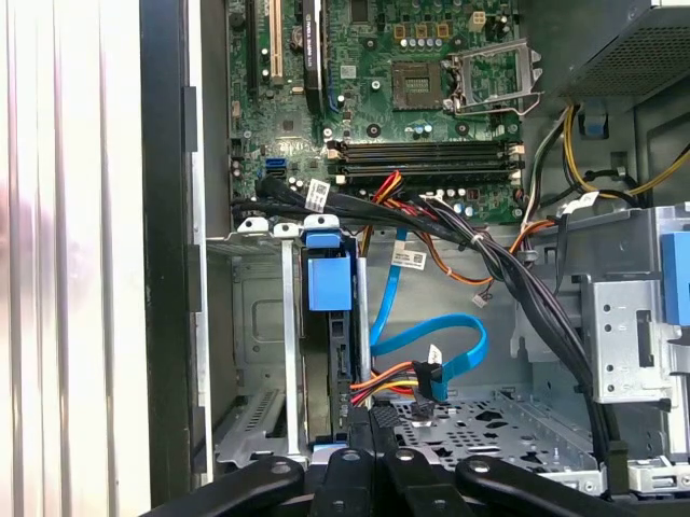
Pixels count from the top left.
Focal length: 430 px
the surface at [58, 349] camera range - 366 millimeters
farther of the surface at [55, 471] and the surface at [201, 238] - the surface at [55, 471]
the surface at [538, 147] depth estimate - 369 millimeters
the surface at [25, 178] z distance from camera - 369 millimeters
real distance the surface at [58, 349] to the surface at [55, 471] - 104 millimeters
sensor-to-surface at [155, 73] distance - 197 millimeters
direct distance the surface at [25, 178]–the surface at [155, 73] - 257 millimeters
